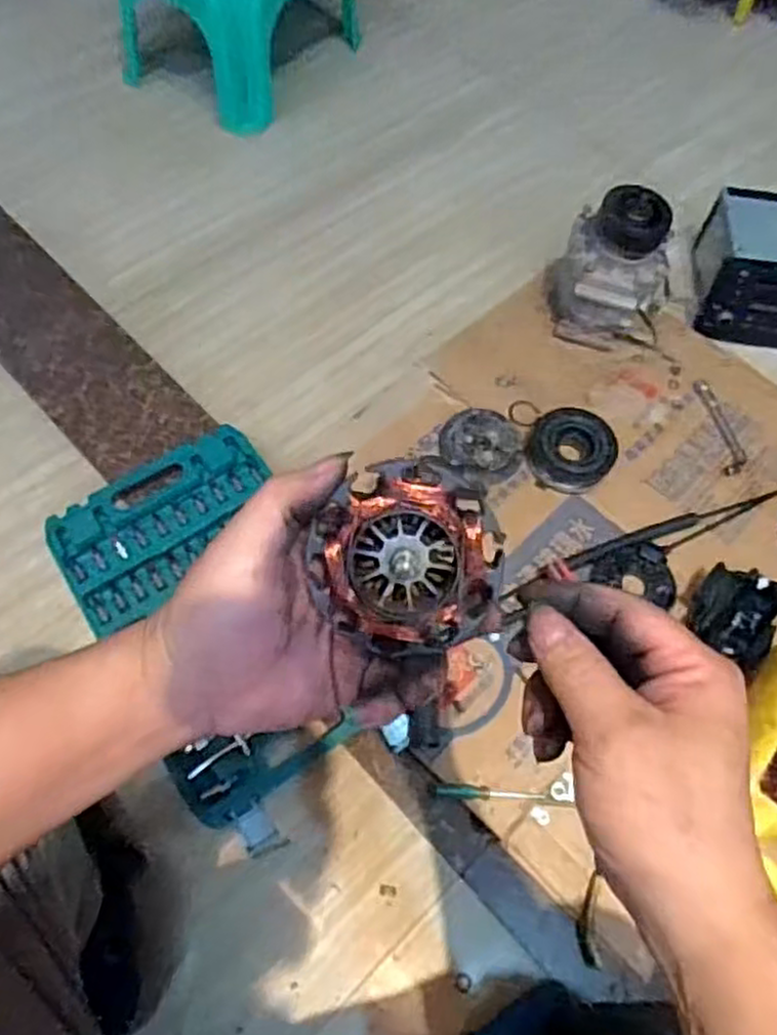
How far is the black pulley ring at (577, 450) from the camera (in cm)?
93.7
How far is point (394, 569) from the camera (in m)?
0.299
